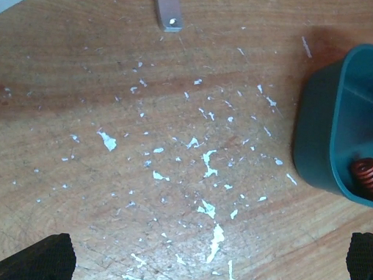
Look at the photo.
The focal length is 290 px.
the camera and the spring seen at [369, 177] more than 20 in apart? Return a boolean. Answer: false
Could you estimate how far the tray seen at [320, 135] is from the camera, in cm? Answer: 27.0 cm
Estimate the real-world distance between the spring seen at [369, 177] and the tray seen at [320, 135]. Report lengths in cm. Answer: 11.7 cm
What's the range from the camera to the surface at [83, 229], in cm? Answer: 23.1 cm
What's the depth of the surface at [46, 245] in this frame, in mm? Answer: 84 mm
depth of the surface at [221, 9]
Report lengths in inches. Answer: 11.5 in
